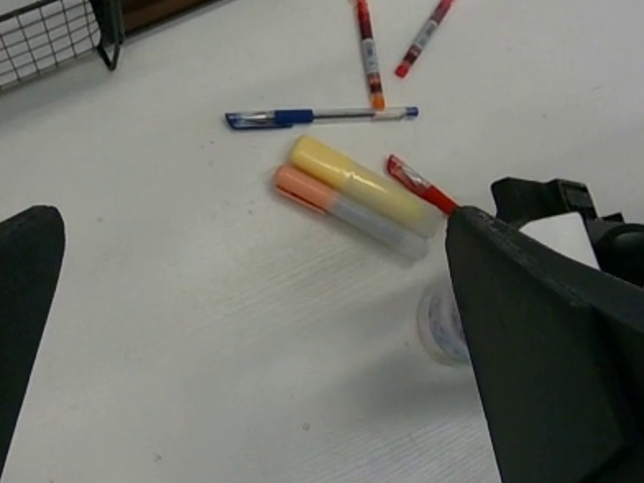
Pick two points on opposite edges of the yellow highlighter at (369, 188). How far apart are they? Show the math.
True span ≈ 12.1 cm
Edge pixels: (293, 146), (438, 226)
Span in the image = √((438 − 293)² + (226 − 146)²) = 166 px
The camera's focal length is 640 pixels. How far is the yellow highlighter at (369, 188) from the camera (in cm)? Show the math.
Depth = focal length × true span / span in the image = 640 × 12.1 / 166 = 46.7 cm
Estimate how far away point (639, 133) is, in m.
0.525
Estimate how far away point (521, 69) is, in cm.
53.2
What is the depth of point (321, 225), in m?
0.455
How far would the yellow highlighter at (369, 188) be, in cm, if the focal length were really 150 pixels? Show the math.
Depth = focal length × true span / span in the image = 150 × 12.1 / 166 = 10.9 cm
